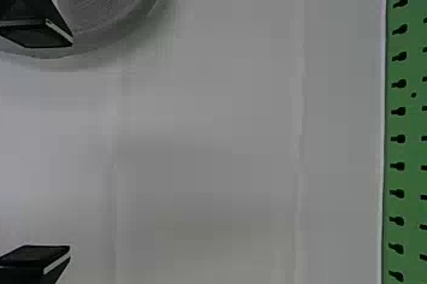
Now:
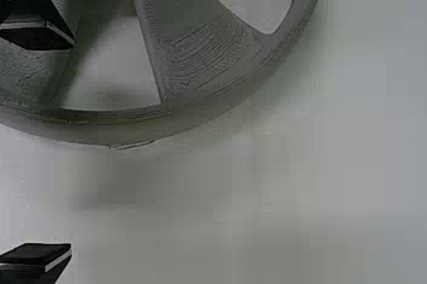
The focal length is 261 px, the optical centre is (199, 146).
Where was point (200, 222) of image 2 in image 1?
[91, 110]
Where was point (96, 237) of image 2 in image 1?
[24, 114]
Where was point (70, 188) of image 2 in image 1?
[4, 84]
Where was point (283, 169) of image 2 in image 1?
[144, 84]
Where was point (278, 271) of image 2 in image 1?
[137, 139]
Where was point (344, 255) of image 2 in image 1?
[175, 133]
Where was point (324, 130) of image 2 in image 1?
[170, 64]
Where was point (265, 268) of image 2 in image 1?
[129, 138]
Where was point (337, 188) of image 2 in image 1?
[175, 98]
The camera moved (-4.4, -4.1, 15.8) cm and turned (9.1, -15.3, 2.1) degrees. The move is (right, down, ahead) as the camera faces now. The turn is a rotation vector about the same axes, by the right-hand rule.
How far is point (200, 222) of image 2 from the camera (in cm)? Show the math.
Match in image 1: (91, 110)
Lens distortion: small
Without the rotation = (91, 110) rotated by (-9.1, 15.3, -2.1) degrees = (166, 155)
Shift in y = 155 - 222 = -67 px
Pixels from centre = 155 - 146 = 9 px
Depth = (focal length * move down - pixels from centre * move ahead) / shift = (261 * (-4.1) - 9 * 15.8) / (-67) = (-1070.1 - 142.2) / (-67) = -1212.3 / (-67) = 18.1 cm
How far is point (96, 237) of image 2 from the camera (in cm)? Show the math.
Match in image 1: (24, 114)
Lens distortion: small
Without the rotation = (24, 114) rotated by (-9.1, 15.3, -2.1) degrees = (112, 162)
Shift in y = 162 - 237 = -75 px
Pixels from centre = 162 - 146 = 16 px
Depth = (focal length * move down - pixels from centre * move ahead) / shift = (261 * (-4.1) - 16 * 15.8) / (-75) = (-1070.1 - 252.8) / (-75) = -1322.9 / (-75) = 17.6 cm
